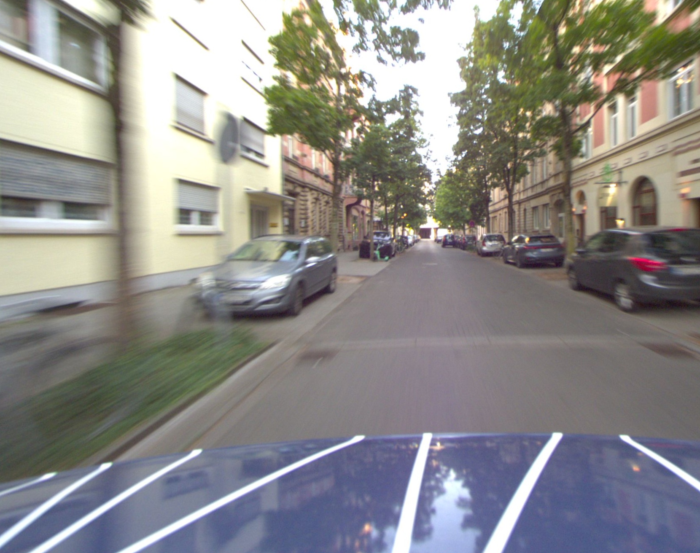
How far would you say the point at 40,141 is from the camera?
766 centimetres

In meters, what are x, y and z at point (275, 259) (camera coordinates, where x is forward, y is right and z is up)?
(9.87, -1.71, 0.46)

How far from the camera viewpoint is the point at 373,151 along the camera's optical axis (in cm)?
1209

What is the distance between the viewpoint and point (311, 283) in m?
8.28

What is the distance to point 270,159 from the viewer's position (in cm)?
1684

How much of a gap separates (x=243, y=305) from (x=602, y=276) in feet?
22.3

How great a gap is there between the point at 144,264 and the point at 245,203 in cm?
538

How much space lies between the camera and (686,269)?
5.39 m

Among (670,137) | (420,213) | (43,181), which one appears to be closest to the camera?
(43,181)

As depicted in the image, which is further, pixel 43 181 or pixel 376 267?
pixel 376 267

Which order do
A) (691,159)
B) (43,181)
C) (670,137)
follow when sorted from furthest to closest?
(670,137) → (691,159) → (43,181)

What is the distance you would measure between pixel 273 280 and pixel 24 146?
4.59 metres

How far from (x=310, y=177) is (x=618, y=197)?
1565 centimetres

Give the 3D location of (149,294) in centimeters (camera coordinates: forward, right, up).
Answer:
(1040, -461, -36)

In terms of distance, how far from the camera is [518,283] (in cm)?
1116

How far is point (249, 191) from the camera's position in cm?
1502

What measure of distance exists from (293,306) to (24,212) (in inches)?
189

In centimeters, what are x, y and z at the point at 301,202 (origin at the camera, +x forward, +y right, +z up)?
(2085, -236, 391)

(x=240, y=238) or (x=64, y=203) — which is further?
(x=240, y=238)

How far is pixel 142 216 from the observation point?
10049 mm

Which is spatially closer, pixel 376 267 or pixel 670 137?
pixel 670 137

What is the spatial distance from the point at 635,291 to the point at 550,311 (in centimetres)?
170

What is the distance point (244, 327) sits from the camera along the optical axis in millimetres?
7329
